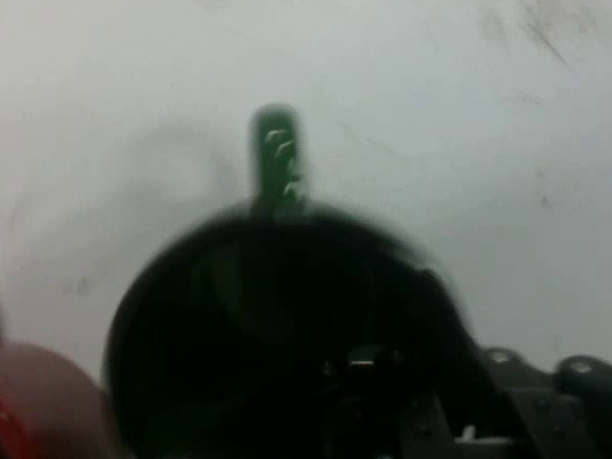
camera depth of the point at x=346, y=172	24.5 cm
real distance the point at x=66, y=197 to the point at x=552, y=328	18.9 cm
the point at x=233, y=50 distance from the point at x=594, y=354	18.0 cm
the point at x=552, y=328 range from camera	24.2 cm
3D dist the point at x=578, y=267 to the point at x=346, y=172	9.6 cm
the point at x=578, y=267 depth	24.4 cm
